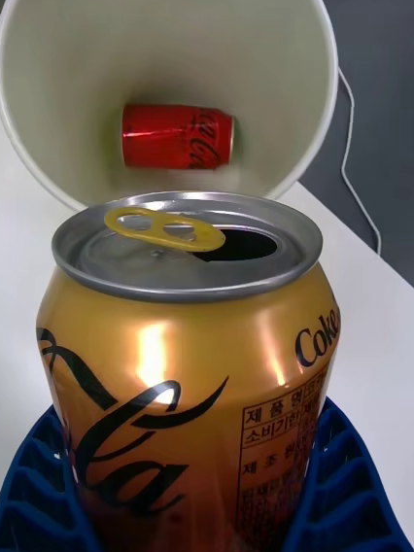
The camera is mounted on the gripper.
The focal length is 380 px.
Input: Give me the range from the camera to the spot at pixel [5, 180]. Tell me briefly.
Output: Along the camera's viewing axis, the spot at pixel [5, 180] is 440 millimeters out.
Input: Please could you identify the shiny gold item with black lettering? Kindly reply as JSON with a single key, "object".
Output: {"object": "drink can"}
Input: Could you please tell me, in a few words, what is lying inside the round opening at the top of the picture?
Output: A red Coca-Cola can
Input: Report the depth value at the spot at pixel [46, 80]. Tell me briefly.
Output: Seen from the camera, the spot at pixel [46, 80] lies at a depth of 272 millimeters.
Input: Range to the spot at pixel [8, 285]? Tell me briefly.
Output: The estimated depth of the spot at pixel [8, 285] from the camera is 433 millimeters.
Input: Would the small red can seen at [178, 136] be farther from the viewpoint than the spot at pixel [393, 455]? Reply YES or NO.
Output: NO.
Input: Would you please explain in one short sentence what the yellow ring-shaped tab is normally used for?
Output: It is pulled up to open the drink.
